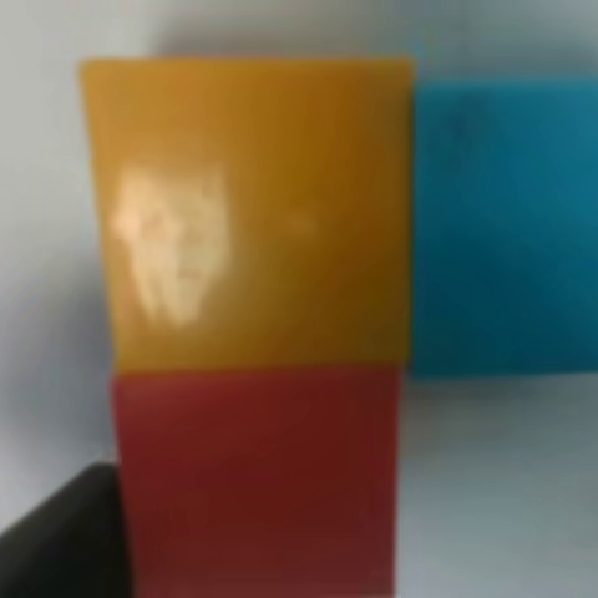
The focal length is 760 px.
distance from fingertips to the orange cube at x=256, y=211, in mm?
49

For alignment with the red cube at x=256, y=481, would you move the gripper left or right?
left

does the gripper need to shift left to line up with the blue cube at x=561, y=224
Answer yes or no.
No.

